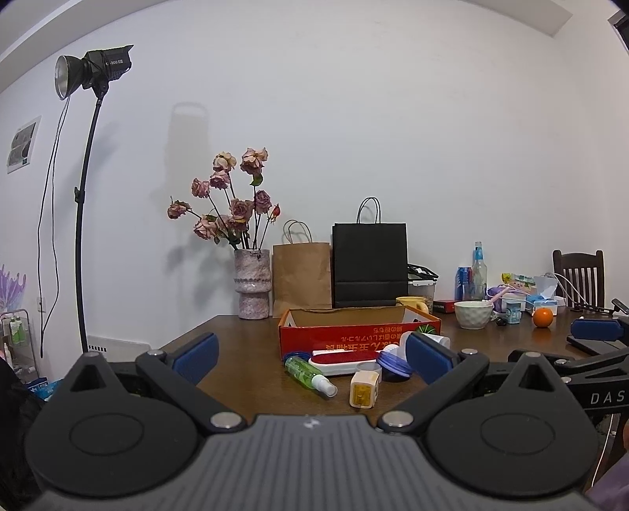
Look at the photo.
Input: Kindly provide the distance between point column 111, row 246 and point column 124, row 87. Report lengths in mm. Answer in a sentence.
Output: distance from point column 111, row 246 to point column 124, row 87 is roughly 860 millimeters
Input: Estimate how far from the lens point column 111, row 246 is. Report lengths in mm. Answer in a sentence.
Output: The distance from the camera to point column 111, row 246 comes out to 1104 millimeters.
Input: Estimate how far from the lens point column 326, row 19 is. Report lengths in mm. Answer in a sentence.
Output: The depth of point column 326, row 19 is 1095 millimeters.
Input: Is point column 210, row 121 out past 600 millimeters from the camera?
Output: yes
